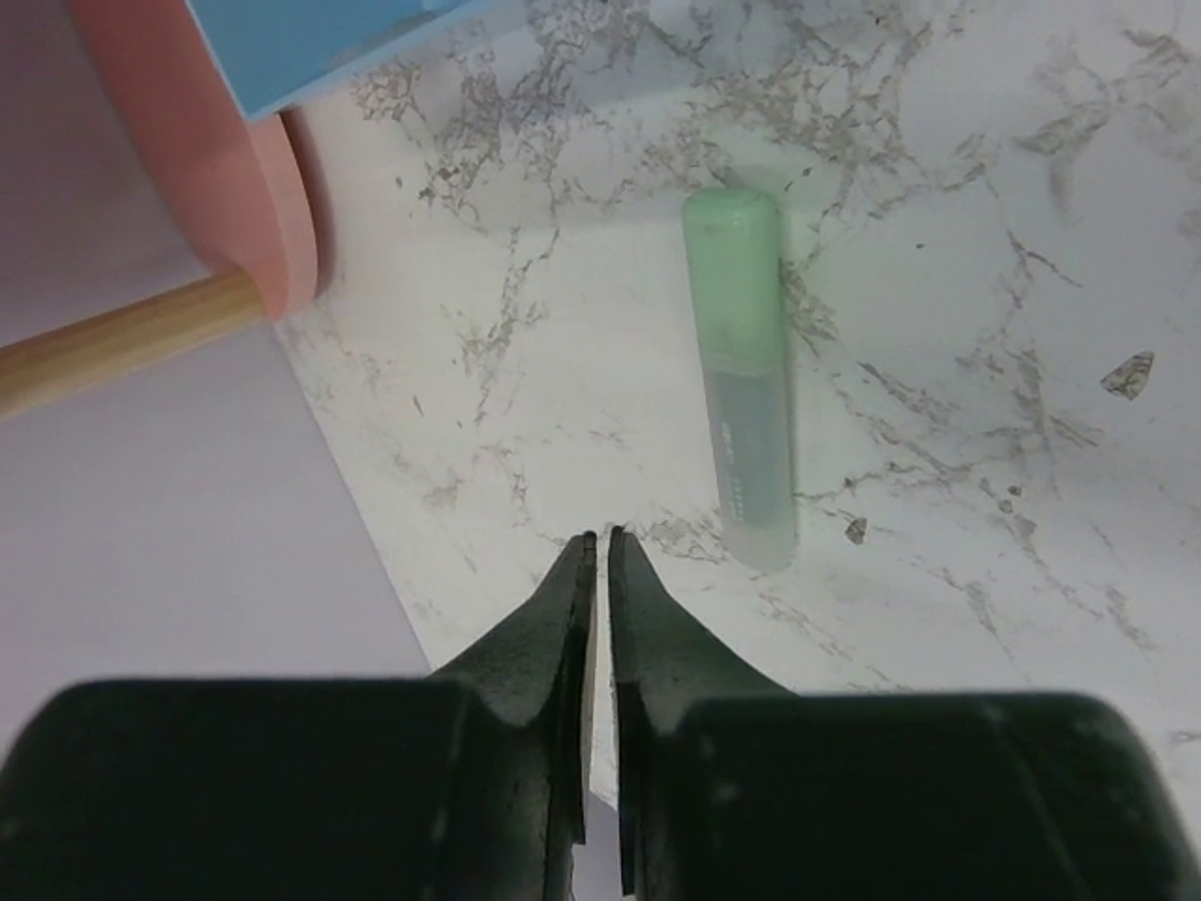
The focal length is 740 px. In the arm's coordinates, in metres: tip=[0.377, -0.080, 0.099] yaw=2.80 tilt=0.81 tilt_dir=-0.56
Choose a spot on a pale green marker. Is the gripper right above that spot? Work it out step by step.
Pale green marker: pixel (732, 226)
Where the gripper would land: (835, 374)
Offset right in the picture: about -0.028 m
Offset up in the picture: about 0.037 m
Picture right, in the arm's axes = (cos(yaw), sin(yaw)) = (cos(2.80), sin(2.80)) = (-0.942, 0.335)
Picture up, in the arm's axes = (-sin(yaw), cos(yaw)) = (-0.335, -0.942)
Move = offset right * picture right + offset up * picture up = -0.028 * (-0.942, 0.335) + 0.037 * (-0.335, -0.942) = (0.014, -0.044) m
Goal = tip + move = (0.377, -0.080) + (0.014, -0.044) = (0.391, -0.124) m
Length of the move = sqrt(0.014^2 + (-0.044)^2) = 0.046 m
Lined up (within 0.02 m)? 0.046 >= 0.02, so no
